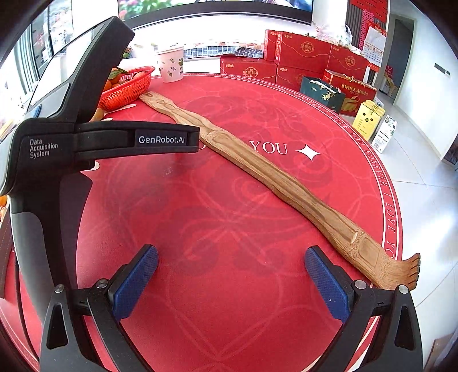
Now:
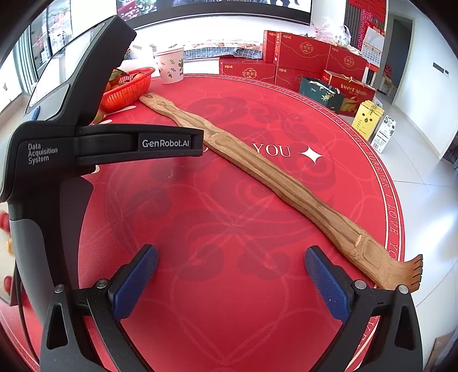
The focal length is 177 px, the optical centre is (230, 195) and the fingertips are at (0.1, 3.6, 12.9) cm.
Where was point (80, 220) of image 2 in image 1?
[79, 215]
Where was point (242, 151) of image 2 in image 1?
[239, 148]
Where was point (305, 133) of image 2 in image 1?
[303, 131]
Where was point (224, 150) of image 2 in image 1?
[221, 148]
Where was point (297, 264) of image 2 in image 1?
[291, 261]
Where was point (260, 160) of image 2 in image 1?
[256, 157]
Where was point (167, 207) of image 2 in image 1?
[164, 203]
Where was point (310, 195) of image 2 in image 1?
[306, 192]
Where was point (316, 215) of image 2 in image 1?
[311, 212]
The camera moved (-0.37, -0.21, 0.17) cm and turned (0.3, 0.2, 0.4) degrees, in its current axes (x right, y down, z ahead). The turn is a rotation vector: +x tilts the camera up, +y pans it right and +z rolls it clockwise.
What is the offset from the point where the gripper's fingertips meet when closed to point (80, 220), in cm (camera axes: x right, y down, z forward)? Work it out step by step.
In image 1: (79, 215)
Lens distortion: too large to triangulate
Depth ≈ 8.0 cm
Right of the camera ≈ -9.3 cm
Down from the camera ≈ 1.5 cm
Offset = (right, down, depth) - fingertips = (-9.3, 1.5, 8.0) - (0.1, 3.6, 12.9) = (-9.4, -2.1, -4.9) cm
If I closed now, would that point be between the fingertips? no
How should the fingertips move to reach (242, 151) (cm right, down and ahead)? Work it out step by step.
In image 1: (239, 148)
Lens distortion: small
Corrected for the turn = (239, 148) rotated by (-0.3, -0.2, -0.4) degrees = (238, 149)
Parallax in x = 238 - 242 = -4 px, too small to triangulate
Depth ≈ 16.4 cm
Right of the camera = (x - centre x) * depth / focal length = (242 - 230) * 16.4 / 177 = 1.1 cm
Down from the camera = (y - centre y) * depth / focal length = (151 - 195) * 16.4 / 177 = -4.1 cm
Offset = (right, down, depth) - fingertips = (1.1, -4.1, 16.4) - (0.1, 3.6, 12.9) = (1.0, -7.7, 3.5) cm
If I closed now, would that point be between the fingertips? no
